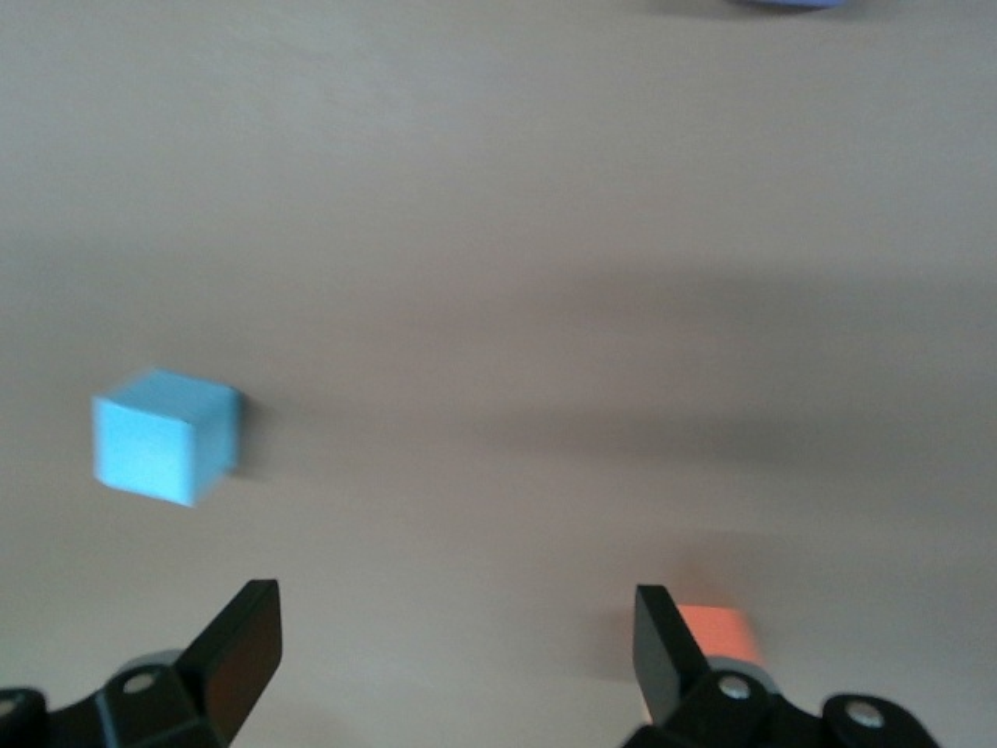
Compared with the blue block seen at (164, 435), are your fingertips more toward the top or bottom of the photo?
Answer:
Bottom.
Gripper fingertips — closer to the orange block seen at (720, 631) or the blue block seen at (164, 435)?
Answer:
The blue block.
